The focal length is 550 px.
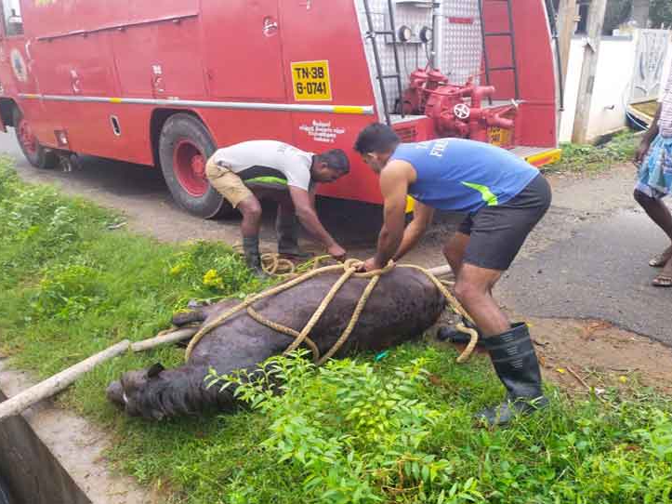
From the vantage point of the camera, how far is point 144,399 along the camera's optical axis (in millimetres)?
2448

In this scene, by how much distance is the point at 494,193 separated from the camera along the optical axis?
100 inches

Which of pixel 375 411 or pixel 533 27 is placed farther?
pixel 533 27

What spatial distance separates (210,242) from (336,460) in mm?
2988

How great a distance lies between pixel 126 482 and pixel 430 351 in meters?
1.53

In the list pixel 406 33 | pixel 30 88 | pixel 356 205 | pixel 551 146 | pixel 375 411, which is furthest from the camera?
pixel 30 88

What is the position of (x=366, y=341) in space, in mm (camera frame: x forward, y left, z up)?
(2895, -162, -471)

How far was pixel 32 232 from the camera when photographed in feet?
15.6

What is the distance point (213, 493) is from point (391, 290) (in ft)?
4.34

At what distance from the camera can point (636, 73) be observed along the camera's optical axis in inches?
406

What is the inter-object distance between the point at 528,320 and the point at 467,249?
112 centimetres

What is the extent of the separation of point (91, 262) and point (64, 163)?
4.75 metres

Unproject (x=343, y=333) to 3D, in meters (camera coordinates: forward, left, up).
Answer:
(2.76, -0.04, -0.41)

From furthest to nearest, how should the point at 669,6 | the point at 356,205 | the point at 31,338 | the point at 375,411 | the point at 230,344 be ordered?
the point at 669,6 > the point at 356,205 > the point at 31,338 > the point at 230,344 > the point at 375,411

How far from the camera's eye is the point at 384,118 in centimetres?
383

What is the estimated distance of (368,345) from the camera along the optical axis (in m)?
2.92

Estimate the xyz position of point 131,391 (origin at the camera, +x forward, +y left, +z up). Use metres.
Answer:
(2.50, 0.92, -0.62)

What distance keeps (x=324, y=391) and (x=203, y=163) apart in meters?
3.91

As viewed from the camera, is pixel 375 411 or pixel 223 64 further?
pixel 223 64

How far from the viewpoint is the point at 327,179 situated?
398 cm

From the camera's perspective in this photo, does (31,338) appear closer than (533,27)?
Yes

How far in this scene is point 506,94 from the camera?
5.29m

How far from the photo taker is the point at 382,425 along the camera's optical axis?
1.92 metres
